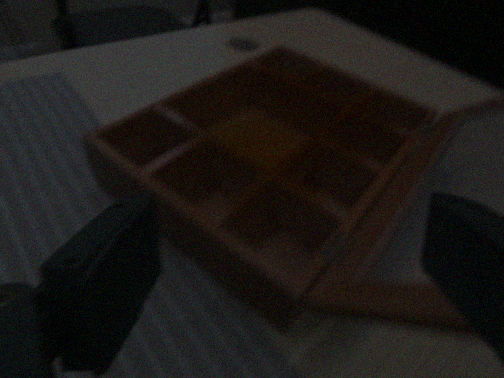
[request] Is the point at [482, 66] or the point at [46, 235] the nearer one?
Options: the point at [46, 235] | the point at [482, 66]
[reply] the point at [46, 235]
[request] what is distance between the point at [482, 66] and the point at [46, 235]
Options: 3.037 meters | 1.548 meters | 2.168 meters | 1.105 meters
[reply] 1.105 meters
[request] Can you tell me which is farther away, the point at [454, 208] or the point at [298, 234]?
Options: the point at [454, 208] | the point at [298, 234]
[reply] the point at [298, 234]
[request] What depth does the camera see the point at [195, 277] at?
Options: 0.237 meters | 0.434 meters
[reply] 0.237 meters
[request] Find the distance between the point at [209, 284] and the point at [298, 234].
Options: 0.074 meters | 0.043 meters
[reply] 0.074 meters
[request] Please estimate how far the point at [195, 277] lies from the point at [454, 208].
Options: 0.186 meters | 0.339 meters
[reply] 0.186 meters
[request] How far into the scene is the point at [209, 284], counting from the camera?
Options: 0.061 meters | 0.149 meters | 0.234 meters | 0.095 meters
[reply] 0.234 meters
